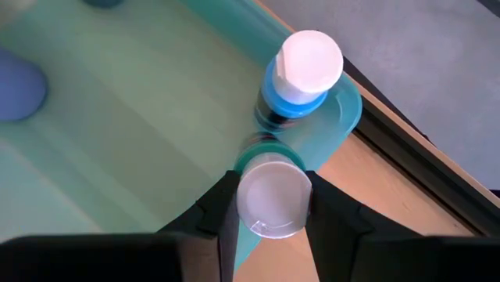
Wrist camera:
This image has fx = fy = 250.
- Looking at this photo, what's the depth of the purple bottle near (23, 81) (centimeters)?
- Approximately 17.3 cm.
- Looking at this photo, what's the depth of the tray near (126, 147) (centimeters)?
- Approximately 19.4 cm.
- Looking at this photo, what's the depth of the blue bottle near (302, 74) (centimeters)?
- Approximately 9.6 cm.
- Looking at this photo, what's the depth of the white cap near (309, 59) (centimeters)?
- Approximately 9.6 cm.
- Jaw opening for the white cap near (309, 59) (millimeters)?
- About 29 mm.
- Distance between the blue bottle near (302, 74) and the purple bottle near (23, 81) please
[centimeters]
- roughly 19.3 cm
